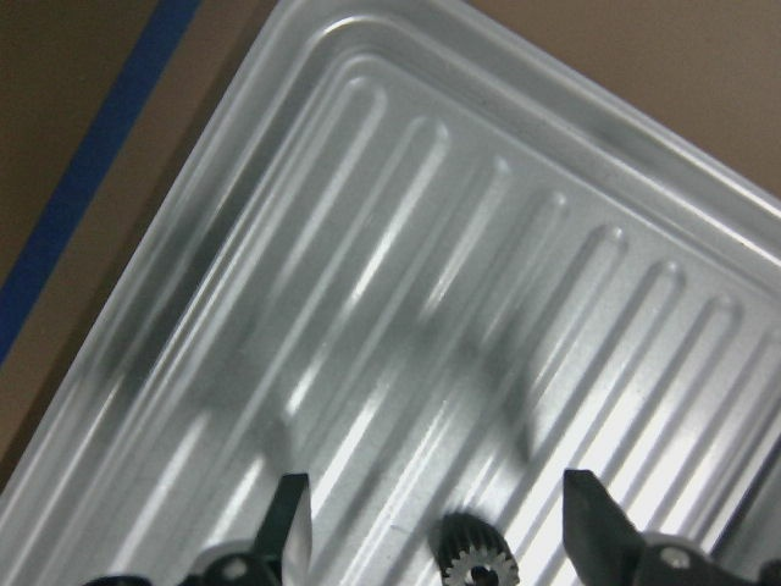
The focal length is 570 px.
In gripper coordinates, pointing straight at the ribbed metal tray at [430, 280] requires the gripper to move up.
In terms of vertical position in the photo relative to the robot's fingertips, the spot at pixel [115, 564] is further down.
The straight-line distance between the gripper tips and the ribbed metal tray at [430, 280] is 6.1 centimeters.
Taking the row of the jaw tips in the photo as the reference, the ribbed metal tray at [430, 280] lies above it.
